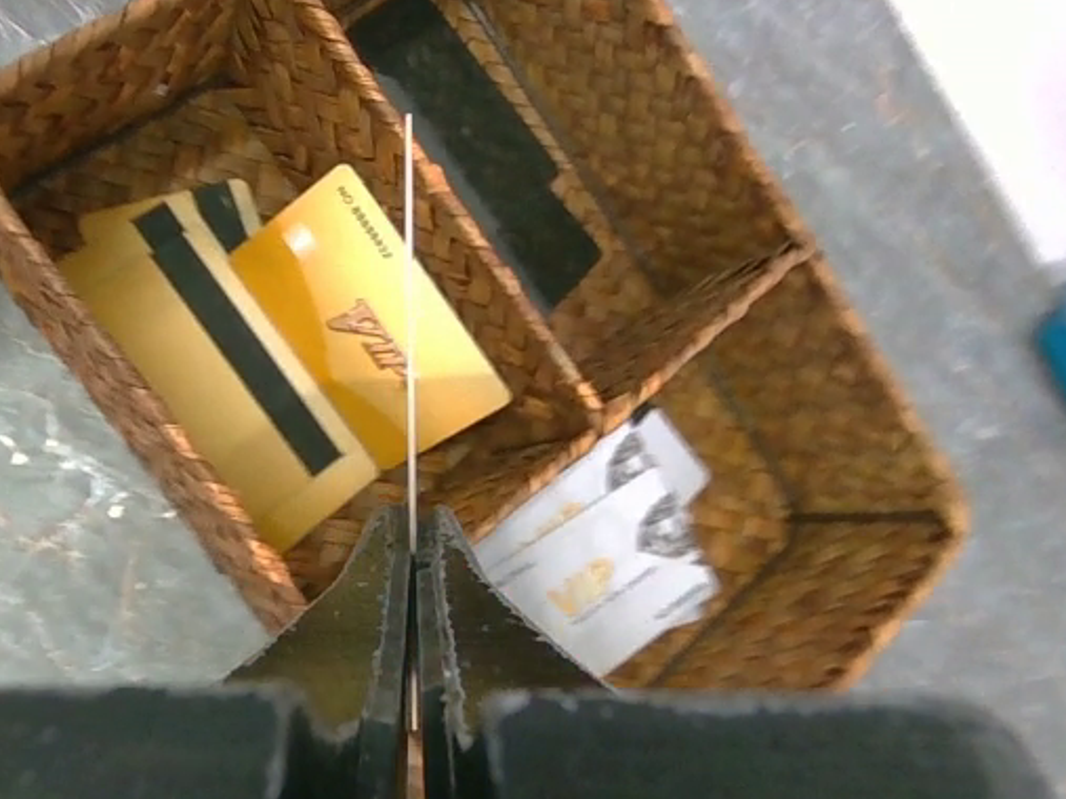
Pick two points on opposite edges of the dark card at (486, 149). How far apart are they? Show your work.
Real span ≈ 11.8 cm
Edge pixels: (383, 4), (579, 278)
Span in pixels = √((579 - 383)² + (278 - 4)²) = 337 px
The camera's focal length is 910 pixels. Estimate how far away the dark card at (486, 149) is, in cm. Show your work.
Depth = focal length · real span / span in pixels = 910 · 11.8 / 337 = 31.9 cm
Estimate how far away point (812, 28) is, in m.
0.392
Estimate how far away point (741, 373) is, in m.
0.336
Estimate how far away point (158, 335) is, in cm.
27.6
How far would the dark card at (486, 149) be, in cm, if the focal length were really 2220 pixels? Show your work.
Depth = focal length · real span / span in pixels = 2220 · 11.8 / 337 = 77.7 cm
